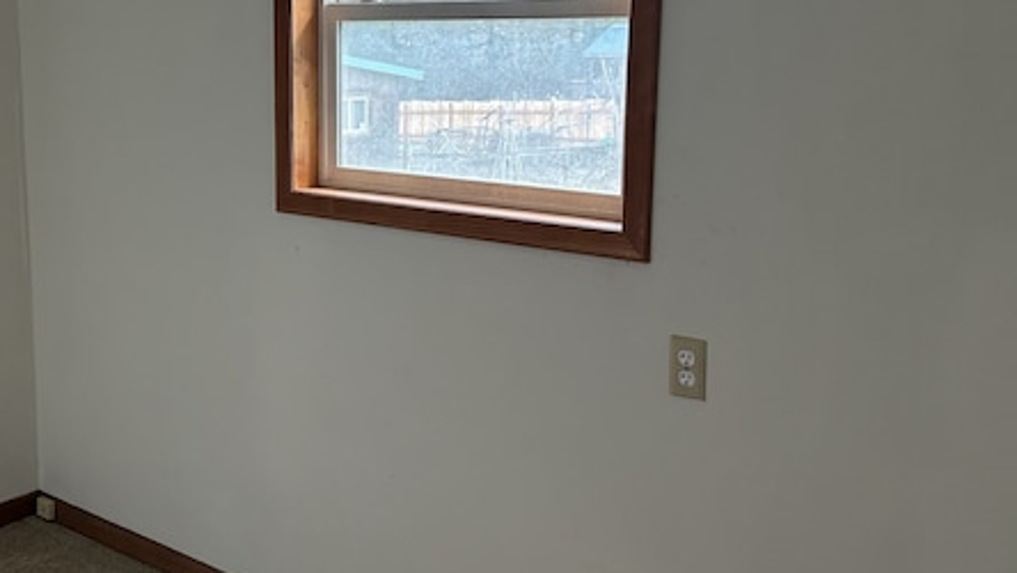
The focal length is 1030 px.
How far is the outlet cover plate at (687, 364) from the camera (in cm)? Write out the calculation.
Opposite edges: (689, 336), (687, 399)
Actual size ≈ 12.4 cm
Size in pixels = √((689 - 687)² + (399 - 336)²) = 63 px
Distance from the camera = focal length · actual size / size in pixels = 1030 · 12.4 / 63 = 202.7 cm
